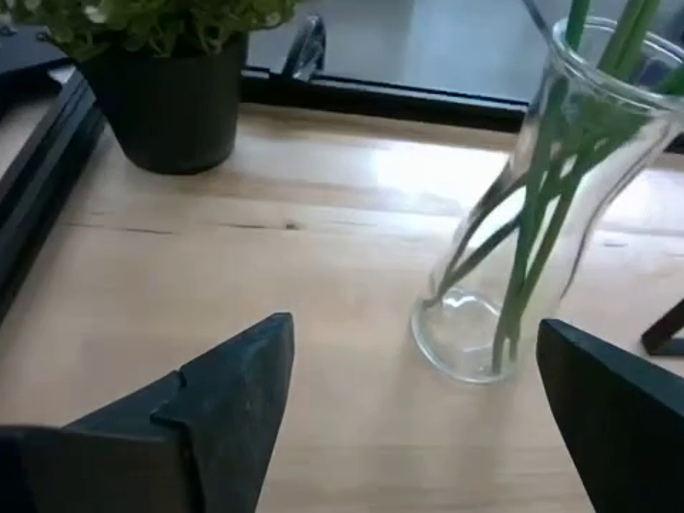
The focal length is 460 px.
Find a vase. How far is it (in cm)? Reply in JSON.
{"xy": [600, 123], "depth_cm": 12.2}
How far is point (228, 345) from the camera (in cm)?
8.6
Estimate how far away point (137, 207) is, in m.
0.24
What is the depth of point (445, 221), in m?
0.28
